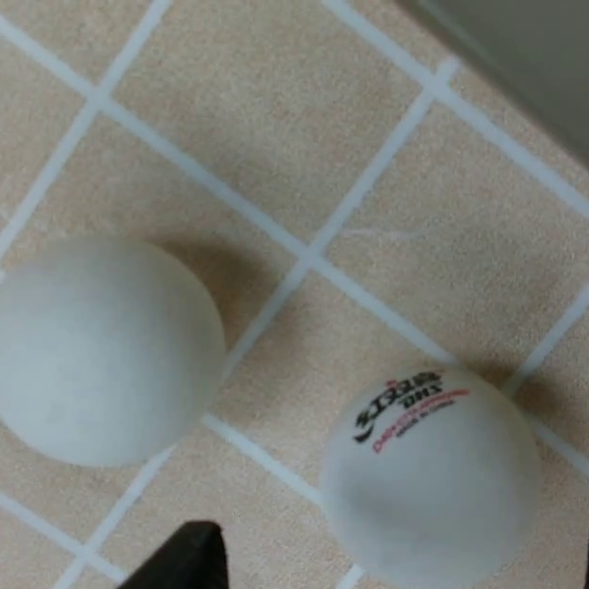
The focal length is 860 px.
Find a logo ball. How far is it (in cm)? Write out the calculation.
Location: (431, 481)
Endpoints: (323, 462), (539, 496)
Span in pixels = sqrt((539 - 323)**2 + (496 - 462)**2) = 219 px
Physical span ~ 3.7 cm
Depth = focal length * physical span / span in pixels = 860 * 3.7 / 219 = 14.5 cm
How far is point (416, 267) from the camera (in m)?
0.166
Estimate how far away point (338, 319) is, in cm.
16.8
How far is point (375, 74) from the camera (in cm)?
15.7
